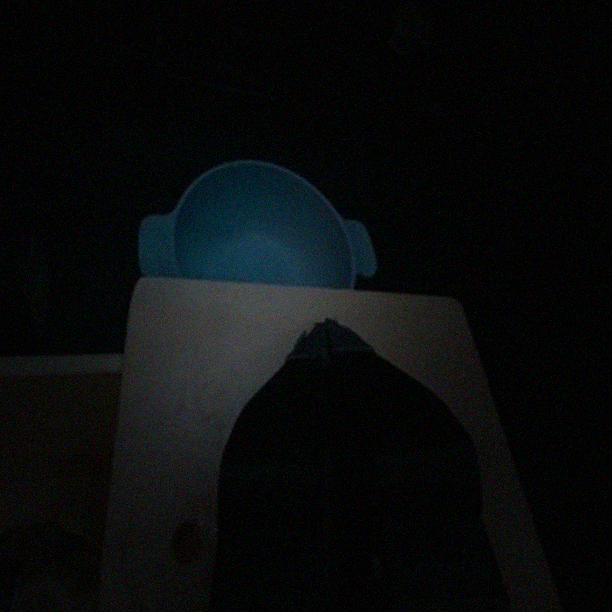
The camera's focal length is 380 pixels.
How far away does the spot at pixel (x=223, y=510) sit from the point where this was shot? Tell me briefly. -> Approximately 7.0 cm.
